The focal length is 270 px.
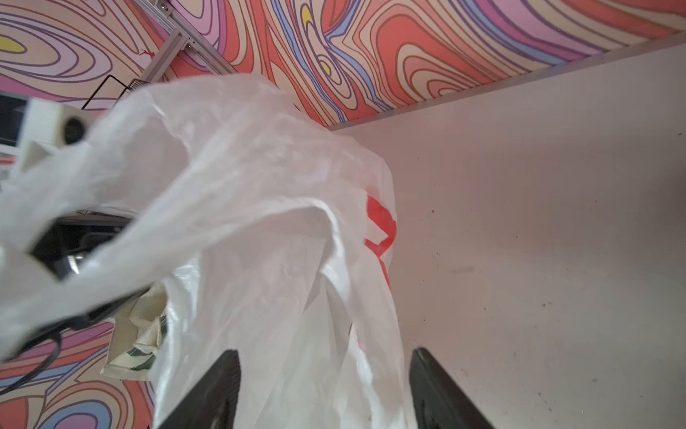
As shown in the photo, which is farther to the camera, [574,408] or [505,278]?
[505,278]

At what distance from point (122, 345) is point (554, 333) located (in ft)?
1.51

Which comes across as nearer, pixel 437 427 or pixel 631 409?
pixel 437 427

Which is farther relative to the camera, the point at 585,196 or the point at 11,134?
the point at 585,196

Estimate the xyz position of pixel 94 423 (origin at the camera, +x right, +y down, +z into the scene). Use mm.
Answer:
(-533, 419, 552)

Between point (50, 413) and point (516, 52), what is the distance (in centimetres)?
103.8

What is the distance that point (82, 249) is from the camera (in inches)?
6.25

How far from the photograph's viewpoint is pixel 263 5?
515 millimetres

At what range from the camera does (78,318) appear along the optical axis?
15.6cm

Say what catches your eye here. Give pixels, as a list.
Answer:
- bag (279, 260)

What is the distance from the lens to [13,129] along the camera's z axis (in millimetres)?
152

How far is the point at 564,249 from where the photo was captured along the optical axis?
0.30 m

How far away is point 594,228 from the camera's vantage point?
0.29 meters

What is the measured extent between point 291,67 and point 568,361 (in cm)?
66.6

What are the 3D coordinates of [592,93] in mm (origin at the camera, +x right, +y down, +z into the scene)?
(307, -140, 356)

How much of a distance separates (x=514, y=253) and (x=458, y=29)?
1.081ft

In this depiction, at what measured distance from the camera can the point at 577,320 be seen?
0.884 ft

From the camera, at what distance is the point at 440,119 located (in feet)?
1.62
